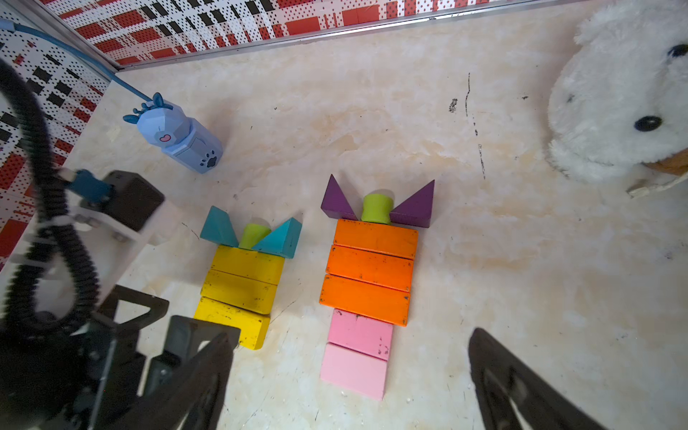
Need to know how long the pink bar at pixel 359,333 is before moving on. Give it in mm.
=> approx. 58 millimeters
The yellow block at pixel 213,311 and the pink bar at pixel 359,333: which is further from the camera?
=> the yellow block
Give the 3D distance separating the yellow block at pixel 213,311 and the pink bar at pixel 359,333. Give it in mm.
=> approx. 171 millimeters
